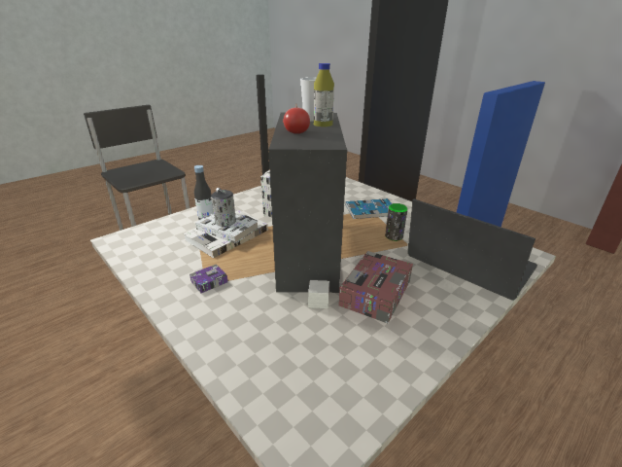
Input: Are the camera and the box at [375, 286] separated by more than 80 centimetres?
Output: Yes.
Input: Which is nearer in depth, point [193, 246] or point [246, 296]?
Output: Point [246, 296].
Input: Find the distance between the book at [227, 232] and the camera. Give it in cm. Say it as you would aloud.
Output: One hundred twenty-five centimetres.
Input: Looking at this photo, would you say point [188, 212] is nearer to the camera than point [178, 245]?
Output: No.
